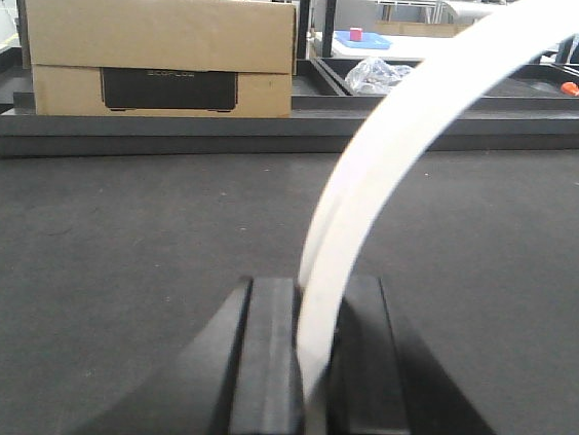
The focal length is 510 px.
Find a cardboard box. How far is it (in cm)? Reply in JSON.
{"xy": [126, 55], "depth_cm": 88.5}
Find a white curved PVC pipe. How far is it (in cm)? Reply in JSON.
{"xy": [485, 53], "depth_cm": 8.4}
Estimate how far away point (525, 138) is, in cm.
113.1
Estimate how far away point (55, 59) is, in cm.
85.9
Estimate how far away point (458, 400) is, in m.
0.073
